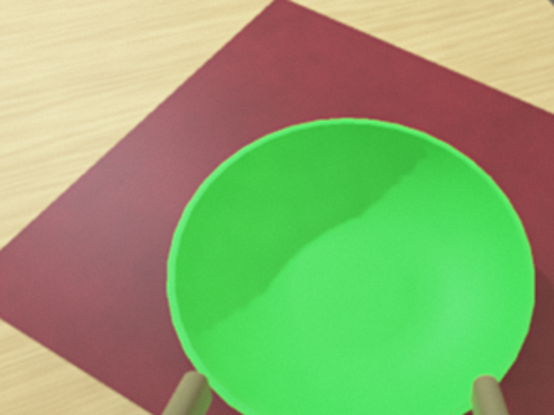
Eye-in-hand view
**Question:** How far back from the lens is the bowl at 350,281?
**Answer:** 26cm

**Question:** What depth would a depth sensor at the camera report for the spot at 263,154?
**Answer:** 27cm

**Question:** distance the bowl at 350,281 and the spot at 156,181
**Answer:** 14cm

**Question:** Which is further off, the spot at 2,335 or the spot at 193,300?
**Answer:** the spot at 2,335

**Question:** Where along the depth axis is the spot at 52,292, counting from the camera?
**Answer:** 28cm

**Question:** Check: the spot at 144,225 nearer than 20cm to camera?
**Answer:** no

